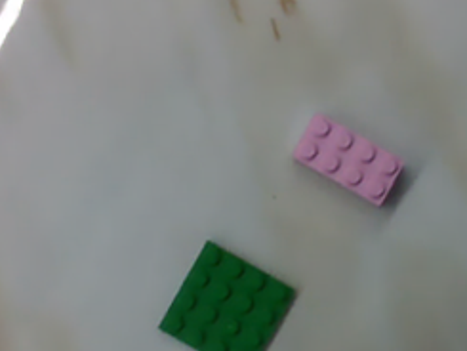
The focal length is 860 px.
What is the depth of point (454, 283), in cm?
26.8
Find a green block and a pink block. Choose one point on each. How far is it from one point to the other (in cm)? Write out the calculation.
Green block: pixel (233, 302), depth ≈ 26.7 cm
Pink block: pixel (334, 153), depth ≈ 26.3 cm
Offset in the image plane ≈ 5.5 cm
Depth offset = 26.7 - 26.3 = 0.4 cm
Distance = √(offset in the image plane² + depth offset²) = √(5.5² + 0.4²) = 5.5 cm
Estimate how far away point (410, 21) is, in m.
0.273
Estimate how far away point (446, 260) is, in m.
0.269
